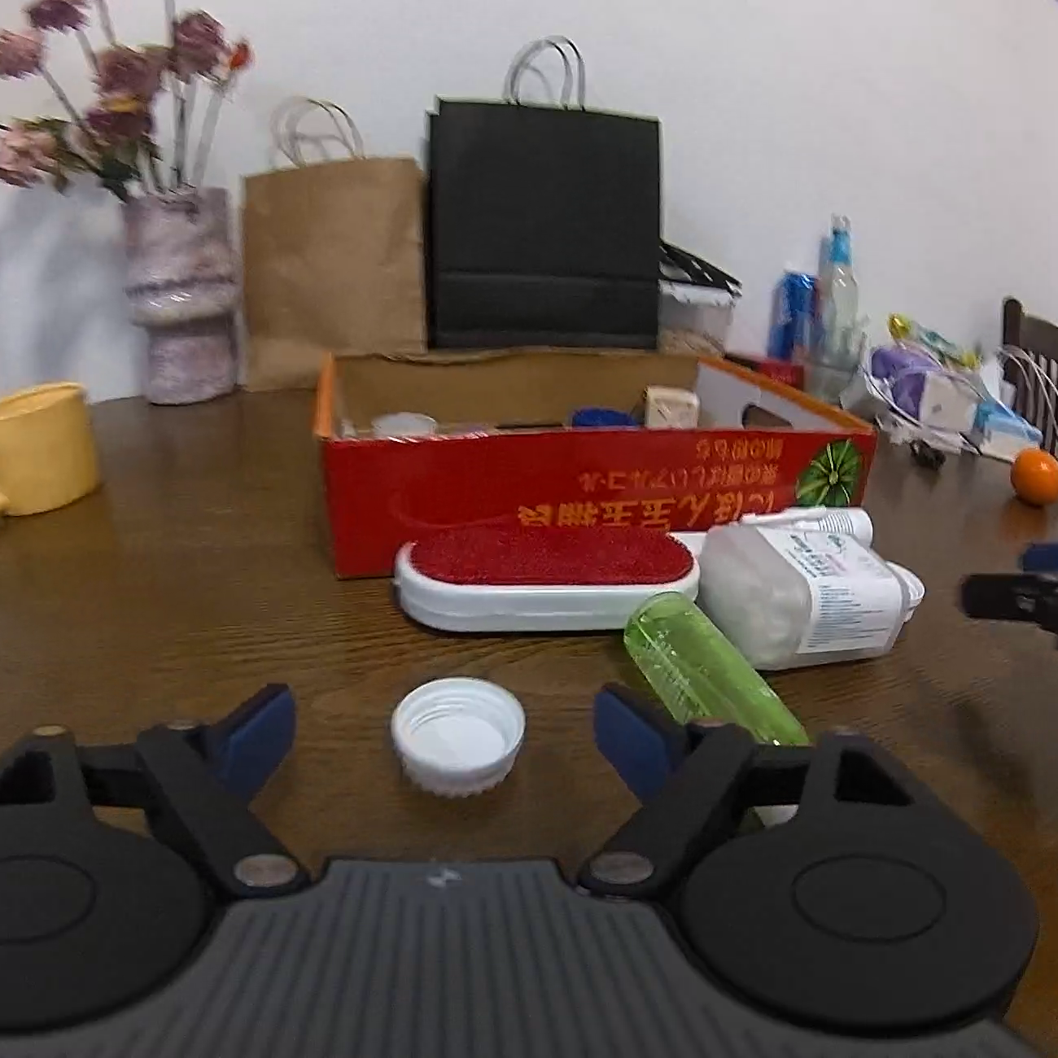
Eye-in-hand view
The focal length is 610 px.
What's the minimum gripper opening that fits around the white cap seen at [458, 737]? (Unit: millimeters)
41 mm
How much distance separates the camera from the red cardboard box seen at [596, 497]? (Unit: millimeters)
286 mm
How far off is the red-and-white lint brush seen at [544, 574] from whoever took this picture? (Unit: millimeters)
244 mm
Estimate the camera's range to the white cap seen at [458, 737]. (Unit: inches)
7.1 in
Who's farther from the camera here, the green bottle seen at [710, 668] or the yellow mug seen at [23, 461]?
The yellow mug
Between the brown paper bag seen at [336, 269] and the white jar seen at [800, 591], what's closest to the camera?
The white jar
